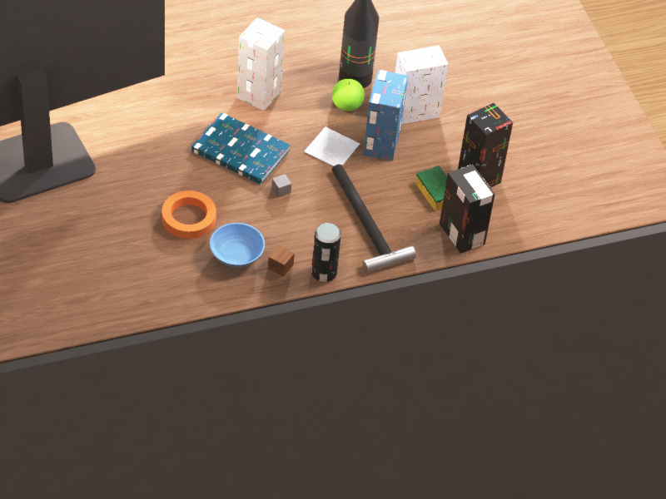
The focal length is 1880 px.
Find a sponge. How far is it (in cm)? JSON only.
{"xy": [432, 185], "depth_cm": 400.0}
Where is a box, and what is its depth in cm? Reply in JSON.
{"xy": [260, 63], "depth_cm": 405.0}
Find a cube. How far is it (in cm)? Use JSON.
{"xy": [281, 185], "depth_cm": 397.4}
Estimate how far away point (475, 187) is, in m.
3.829
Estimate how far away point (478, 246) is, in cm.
393.9
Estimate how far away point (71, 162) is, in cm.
400.4
